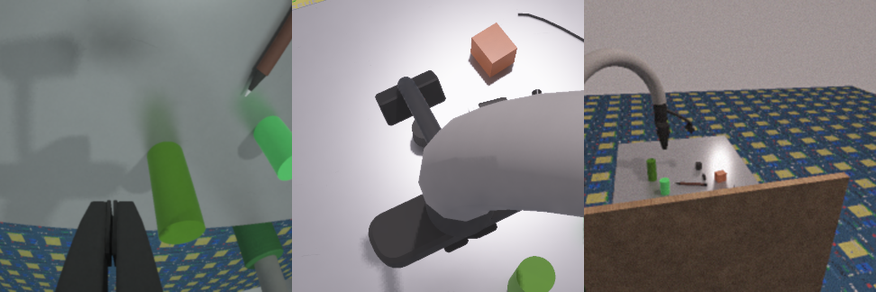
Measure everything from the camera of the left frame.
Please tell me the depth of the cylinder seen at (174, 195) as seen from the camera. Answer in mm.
176 mm.
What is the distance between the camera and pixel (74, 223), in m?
0.298 m.
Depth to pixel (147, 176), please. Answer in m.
0.251 m.
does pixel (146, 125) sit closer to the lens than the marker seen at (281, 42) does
No.
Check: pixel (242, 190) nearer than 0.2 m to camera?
No.
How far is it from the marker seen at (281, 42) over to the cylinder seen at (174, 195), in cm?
14.4 cm.
